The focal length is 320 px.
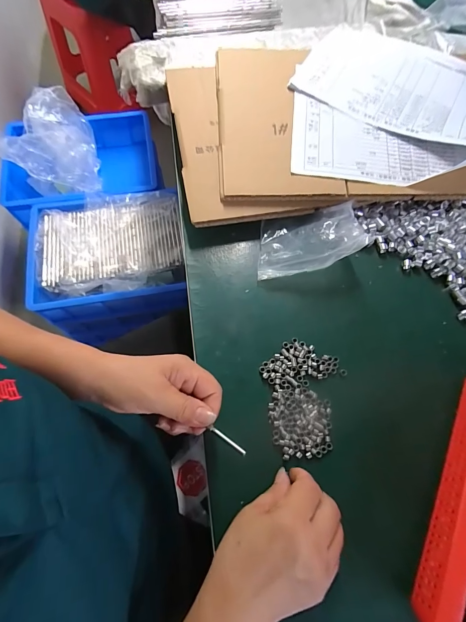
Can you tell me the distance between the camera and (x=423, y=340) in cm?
41.0

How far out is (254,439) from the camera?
1.128ft

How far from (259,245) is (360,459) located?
0.296m

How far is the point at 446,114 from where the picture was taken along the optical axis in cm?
47.3

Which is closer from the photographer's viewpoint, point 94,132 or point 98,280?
point 98,280

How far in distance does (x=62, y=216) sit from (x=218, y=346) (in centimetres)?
70.6

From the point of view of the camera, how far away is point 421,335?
413 mm

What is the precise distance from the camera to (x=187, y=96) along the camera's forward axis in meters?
0.500

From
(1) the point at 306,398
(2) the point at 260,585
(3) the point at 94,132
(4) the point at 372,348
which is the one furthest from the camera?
(3) the point at 94,132

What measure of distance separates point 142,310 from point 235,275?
500 mm

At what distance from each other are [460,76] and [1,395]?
28.41 inches

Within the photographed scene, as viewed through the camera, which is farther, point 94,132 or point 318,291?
point 94,132

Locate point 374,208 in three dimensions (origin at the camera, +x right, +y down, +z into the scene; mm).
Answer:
(201, -145, 458)

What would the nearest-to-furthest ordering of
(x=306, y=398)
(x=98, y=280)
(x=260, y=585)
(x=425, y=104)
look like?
1. (x=260, y=585)
2. (x=306, y=398)
3. (x=425, y=104)
4. (x=98, y=280)

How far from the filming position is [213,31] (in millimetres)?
578

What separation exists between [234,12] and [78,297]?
2.185ft

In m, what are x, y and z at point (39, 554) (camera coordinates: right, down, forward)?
(-0.101, 0.127, 0.169)

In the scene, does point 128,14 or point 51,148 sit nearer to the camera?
point 51,148

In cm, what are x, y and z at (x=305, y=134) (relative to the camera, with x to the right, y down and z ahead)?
(10.3, -25.1, 46.1)

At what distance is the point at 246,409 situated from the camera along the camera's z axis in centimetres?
35.5

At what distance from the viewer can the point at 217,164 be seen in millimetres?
453

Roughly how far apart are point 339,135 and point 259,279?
0.799 ft

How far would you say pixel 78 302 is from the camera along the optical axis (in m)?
0.770
